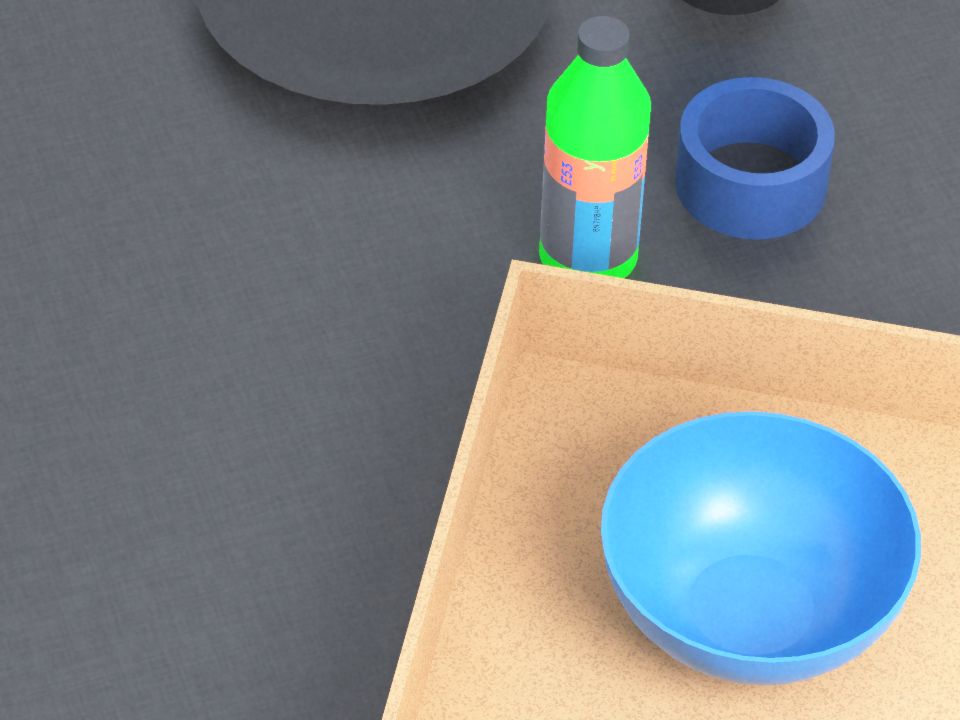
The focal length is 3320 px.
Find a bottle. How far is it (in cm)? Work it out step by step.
Position in the image: (595, 157)
Edge pixels: (545, 141), (646, 150)
Span in pixels = √((646 − 545)² + (150 − 141)²) = 101 px
Real span ≈ 6.1 cm
Depth = focal length × real span / span in pixels = 3320 × 6.1 / 101 = 200.5 cm
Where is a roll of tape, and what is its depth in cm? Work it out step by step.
Position in the image: (760, 123)
Edge pixels: (746, 238), (762, 78)
Span in pixels = √((762 − 746)² + (238 − 78)²) = 161 px
Real span ≈ 10.8 cm
Depth = focal length × real span / span in pixels = 3320 × 10.8 / 161 = 222.7 cm
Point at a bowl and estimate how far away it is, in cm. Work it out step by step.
Position in the image: (759, 546)
Edge pixels: (616, 476), (896, 616)
Span in pixels = √((896 − 616)² + (616 − 476)²) = 313 px
Real span ≈ 17.8 cm
Depth = focal length × real span / span in pixels = 3320 × 17.8 / 313 = 188.8 cm
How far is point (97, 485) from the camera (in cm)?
194.7
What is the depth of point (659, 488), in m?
1.90
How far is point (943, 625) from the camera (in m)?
1.89
